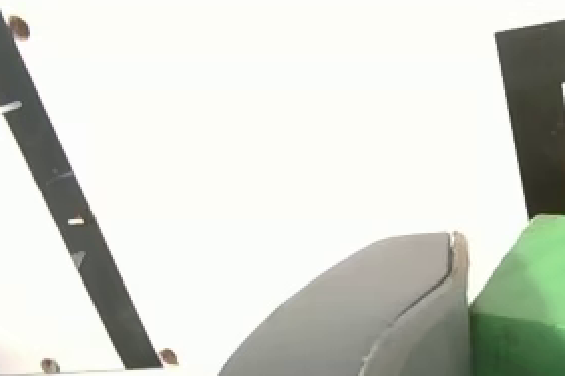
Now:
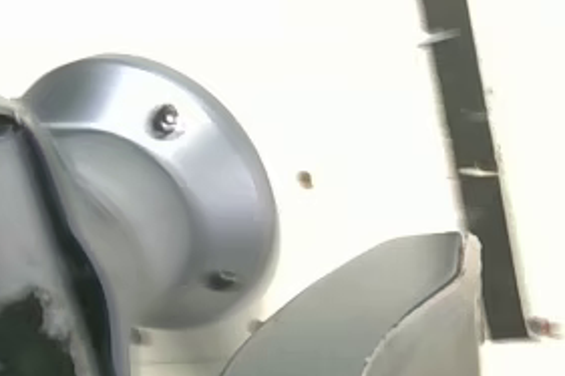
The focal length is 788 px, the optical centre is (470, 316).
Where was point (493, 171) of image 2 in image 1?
[90, 222]
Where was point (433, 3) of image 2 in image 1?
[0, 79]
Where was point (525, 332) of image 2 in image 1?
[158, 361]
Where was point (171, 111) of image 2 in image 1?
out of view
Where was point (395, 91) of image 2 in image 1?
out of view
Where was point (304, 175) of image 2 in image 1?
out of view
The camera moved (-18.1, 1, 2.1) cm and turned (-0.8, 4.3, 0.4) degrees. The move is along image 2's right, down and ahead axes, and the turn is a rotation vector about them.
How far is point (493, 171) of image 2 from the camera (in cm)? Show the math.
Same point in image 1: (90, 222)
Lens distortion: small
Corrected for the turn = (90, 222) rotated by (0.8, -4.3, -0.4) degrees = (13, 210)
Shift in x = 13 - 493 = -480 px
Pixels from centre = 13 - 470 = -457 px
Depth = (focal length * move right - pixels from centre * move ahead) / shift = (788 * (-18.1) - (-457) * 2.1) / (-480) = (-14262.8 - (-959.7)) / (-480) = -13303.1 / (-480) = 27.7 cm
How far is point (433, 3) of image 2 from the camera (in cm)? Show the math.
Same point in image 1: (0, 79)
Lens distortion: too large to triangulate
Estimated depth: about 24.8 cm
